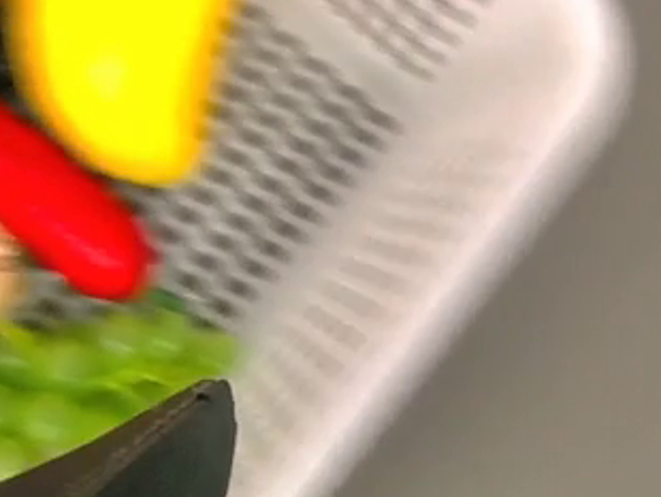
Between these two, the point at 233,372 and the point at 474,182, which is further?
the point at 233,372

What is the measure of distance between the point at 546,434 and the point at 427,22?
17.4 cm

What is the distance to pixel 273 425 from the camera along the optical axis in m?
0.247

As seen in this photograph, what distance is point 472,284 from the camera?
0.228 m

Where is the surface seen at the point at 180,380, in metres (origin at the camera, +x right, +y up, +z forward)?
(-0.051, -0.046, 0.296)

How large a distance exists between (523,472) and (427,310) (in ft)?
0.460

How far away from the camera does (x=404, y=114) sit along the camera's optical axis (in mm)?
317

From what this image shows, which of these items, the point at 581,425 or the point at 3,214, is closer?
the point at 3,214

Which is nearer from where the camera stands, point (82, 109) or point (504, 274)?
point (82, 109)

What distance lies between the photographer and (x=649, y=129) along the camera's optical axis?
345 mm

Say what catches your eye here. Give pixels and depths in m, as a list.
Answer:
- white basket (440, 99): 0.284 m

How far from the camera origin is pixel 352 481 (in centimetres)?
32.8

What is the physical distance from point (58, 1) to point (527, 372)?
0.706 ft

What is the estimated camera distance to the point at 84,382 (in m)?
0.283

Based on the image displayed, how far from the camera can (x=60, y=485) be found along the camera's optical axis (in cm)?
10.1

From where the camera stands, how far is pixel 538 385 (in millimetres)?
335

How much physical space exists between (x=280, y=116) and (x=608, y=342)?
16.3 cm

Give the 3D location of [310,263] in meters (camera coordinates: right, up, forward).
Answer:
(-0.007, -0.006, 0.318)
